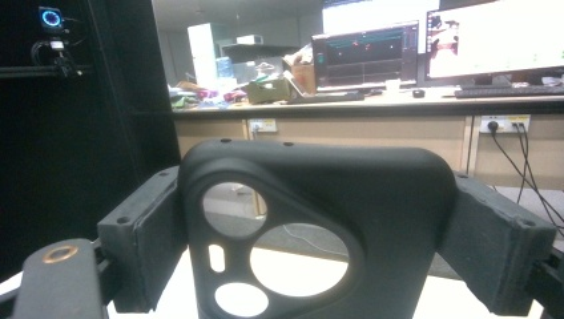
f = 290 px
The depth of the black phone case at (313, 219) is 0.08m.
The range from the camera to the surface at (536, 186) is 1.23m.
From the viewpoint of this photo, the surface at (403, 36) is 1.59m away.
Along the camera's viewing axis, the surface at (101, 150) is 1.42m out.
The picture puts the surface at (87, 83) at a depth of 1.32m.
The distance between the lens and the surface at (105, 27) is 1.29m.
